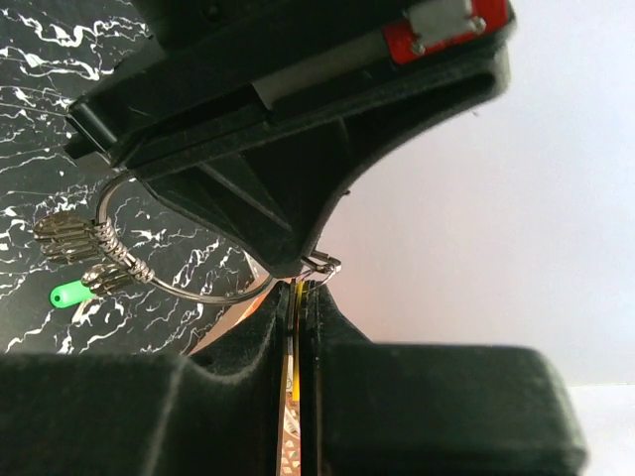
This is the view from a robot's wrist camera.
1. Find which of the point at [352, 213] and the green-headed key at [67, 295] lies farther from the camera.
The point at [352, 213] is more distant.
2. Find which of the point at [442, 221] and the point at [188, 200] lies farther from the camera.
The point at [442, 221] is more distant.
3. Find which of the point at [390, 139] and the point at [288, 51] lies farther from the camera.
The point at [390, 139] is more distant.
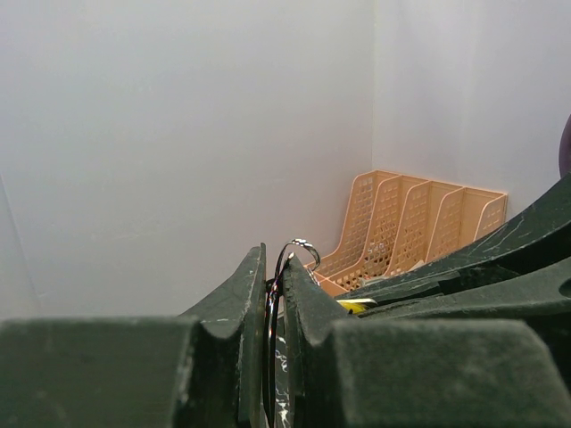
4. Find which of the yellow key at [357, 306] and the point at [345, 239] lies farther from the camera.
The point at [345, 239] is more distant.
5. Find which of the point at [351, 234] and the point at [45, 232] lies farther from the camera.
The point at [351, 234] is more distant.
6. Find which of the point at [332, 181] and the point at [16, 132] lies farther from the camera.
The point at [332, 181] is more distant.
